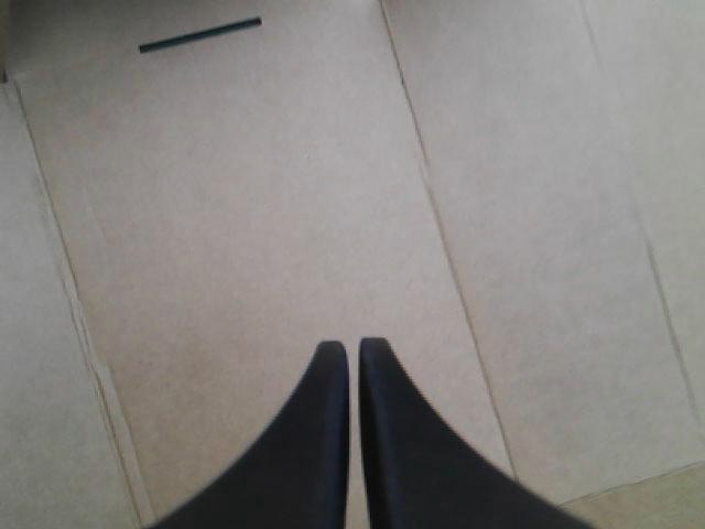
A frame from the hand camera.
depth to the floor panel at (253, 222): 11 in.
estimated depth of pixel (686, 209): 12 in.
farther one between pixel (635, 410) and pixel (69, 261): Pixel (635, 410).
pixel (176, 363) range from camera: 10 in.
